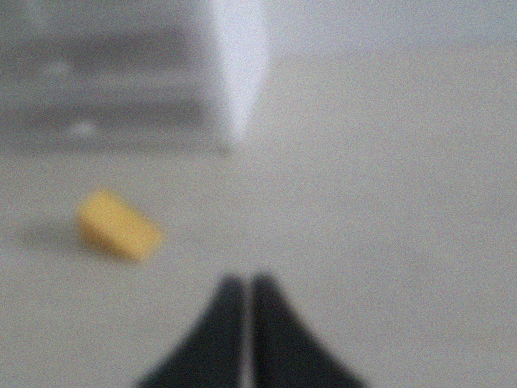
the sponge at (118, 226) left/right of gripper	left
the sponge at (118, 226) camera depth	14.3 in
